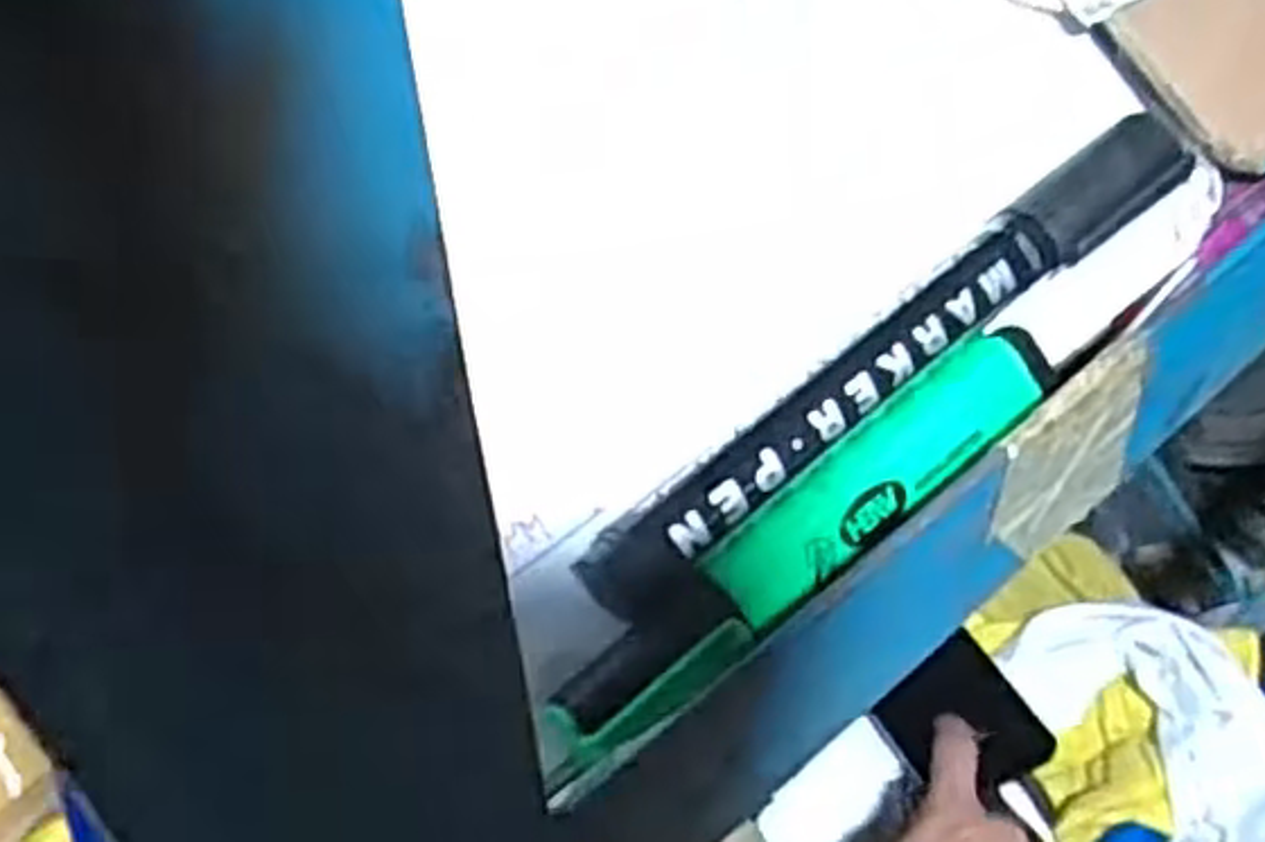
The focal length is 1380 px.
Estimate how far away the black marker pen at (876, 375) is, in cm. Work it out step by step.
Edge pixels: (592, 595), (1171, 135)
True span across the view ≈ 13.3 cm
Span in the image = √((1171 − 592)² + (595 − 135)²) = 739 px
Distance = focal length × true span ÷ span in the image = 1380 × 13.3 ÷ 739 = 24.8 cm
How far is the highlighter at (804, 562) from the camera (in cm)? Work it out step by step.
Edge pixels: (541, 754), (1035, 341)
True span across the view ≈ 10.9 cm
Span in the image = √((1035 − 541)² + (754 − 341)²) = 644 px
Distance = focal length × true span ÷ span in the image = 1380 × 10.9 ÷ 644 = 23.4 cm
